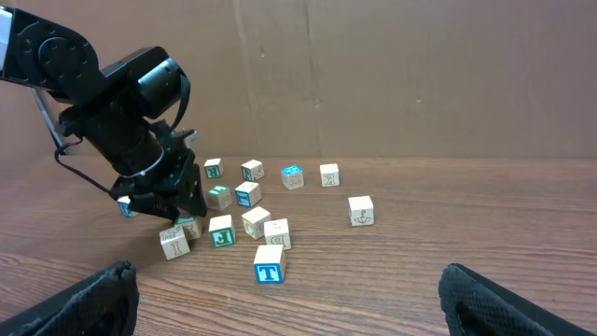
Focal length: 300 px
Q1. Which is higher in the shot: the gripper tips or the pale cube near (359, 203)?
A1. In the shot, the pale cube near (359, 203) appears higher than the gripper tips.

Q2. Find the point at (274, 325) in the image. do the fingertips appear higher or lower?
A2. The fingertips are higher in the image.

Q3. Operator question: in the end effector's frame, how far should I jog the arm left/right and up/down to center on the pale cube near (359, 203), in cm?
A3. Move the gripper 8.4 cm to the right and 14.5 cm down.

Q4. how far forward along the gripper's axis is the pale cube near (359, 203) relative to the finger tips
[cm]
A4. Around 28.2 cm to go.

